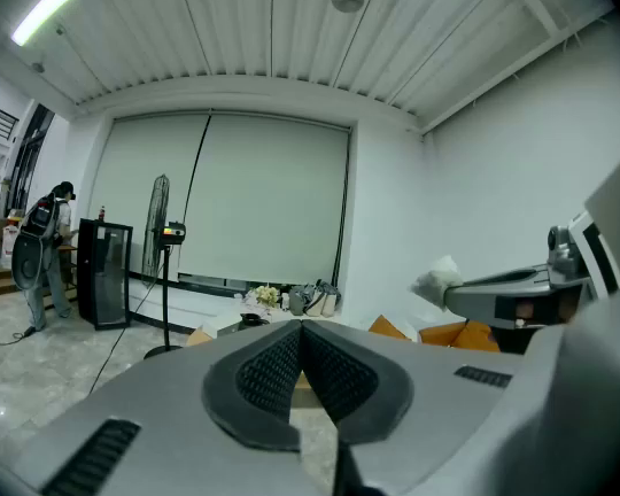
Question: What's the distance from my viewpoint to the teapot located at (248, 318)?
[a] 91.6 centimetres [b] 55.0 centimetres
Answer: a

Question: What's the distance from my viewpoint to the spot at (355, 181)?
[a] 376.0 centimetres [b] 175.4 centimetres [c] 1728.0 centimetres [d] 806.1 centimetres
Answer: b

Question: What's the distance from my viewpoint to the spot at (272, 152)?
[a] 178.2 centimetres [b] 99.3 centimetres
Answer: a

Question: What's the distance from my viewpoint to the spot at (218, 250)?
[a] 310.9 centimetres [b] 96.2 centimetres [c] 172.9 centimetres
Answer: c

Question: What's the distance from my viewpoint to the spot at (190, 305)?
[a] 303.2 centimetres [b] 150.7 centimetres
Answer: b

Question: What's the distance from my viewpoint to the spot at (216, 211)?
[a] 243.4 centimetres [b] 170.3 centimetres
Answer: b

